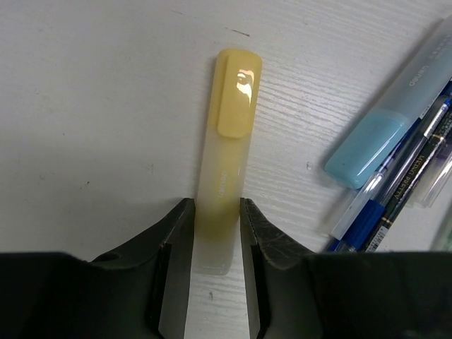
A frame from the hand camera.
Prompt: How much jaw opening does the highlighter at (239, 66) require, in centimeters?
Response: Probably around 2 centimeters.

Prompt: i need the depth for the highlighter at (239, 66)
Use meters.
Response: It's 0.14 meters away.

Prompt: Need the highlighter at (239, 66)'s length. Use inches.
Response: It comes to about 5 inches.

